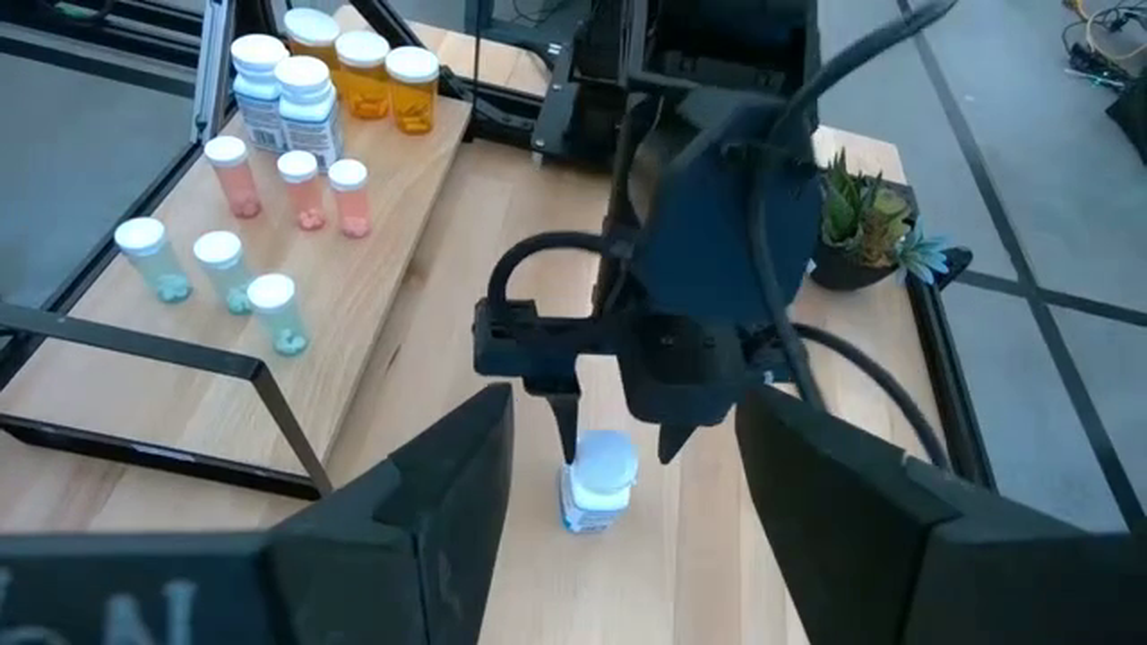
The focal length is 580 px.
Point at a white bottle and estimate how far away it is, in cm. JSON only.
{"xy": [257, 51], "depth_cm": 44.9}
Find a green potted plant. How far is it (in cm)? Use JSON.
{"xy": [873, 242], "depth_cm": 52.2}
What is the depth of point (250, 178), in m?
0.437
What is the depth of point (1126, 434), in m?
1.689
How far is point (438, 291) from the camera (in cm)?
50.6
